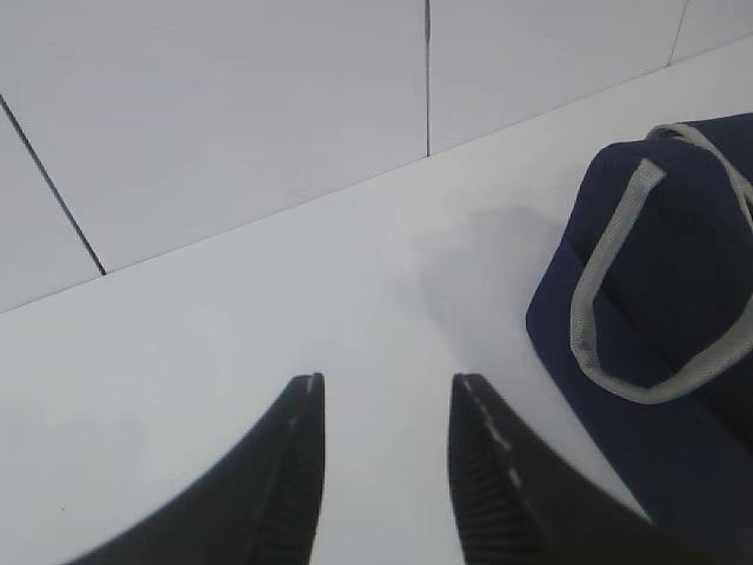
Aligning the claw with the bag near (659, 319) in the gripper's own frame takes 16 centimetres right and 8 centimetres down.
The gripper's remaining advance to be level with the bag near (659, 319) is 21 centimetres.
